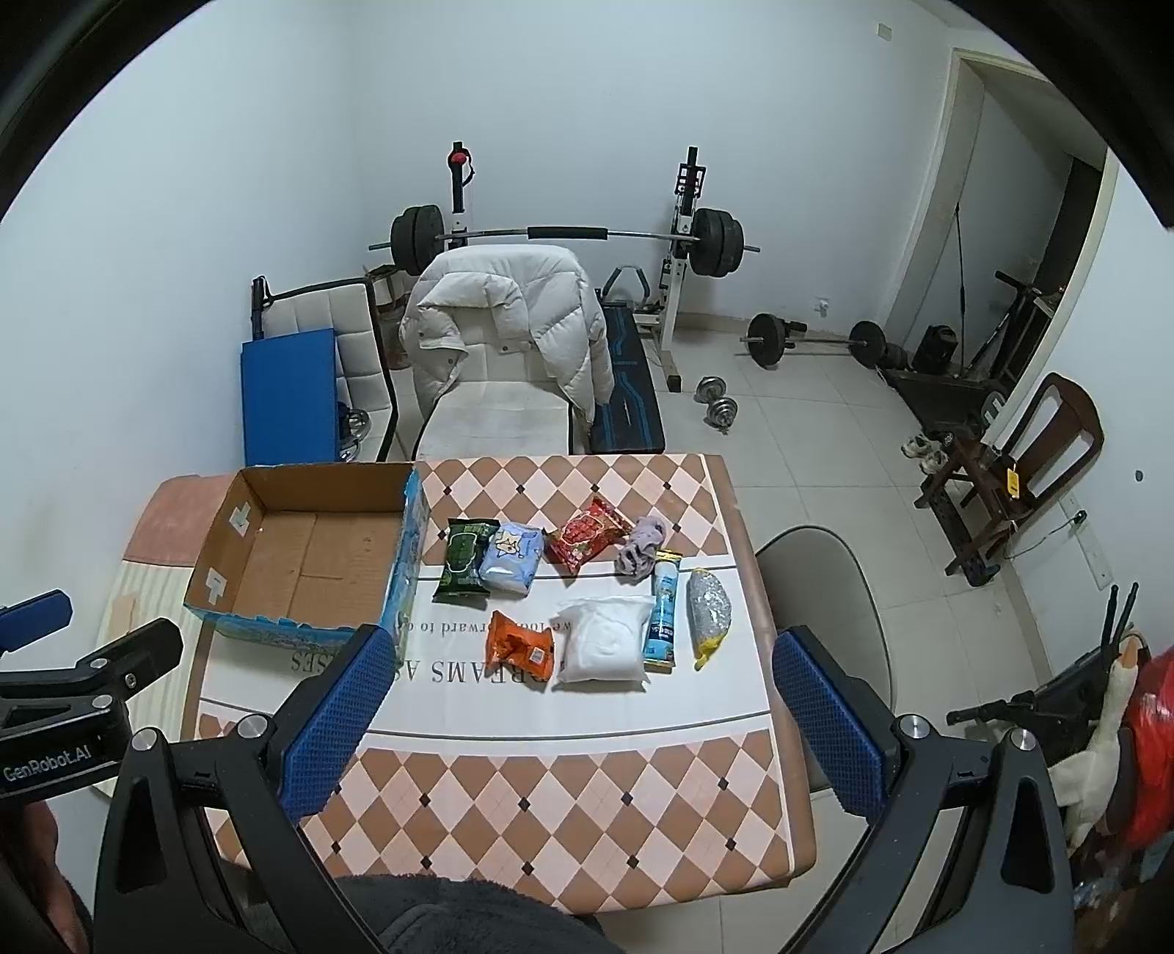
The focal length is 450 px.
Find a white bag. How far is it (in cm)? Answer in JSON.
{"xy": [602, 639], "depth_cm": 51.1}
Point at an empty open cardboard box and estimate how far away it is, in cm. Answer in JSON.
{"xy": [309, 558], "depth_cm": 60.1}
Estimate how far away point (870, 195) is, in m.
1.64
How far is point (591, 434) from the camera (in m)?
1.64
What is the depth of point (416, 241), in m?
1.51
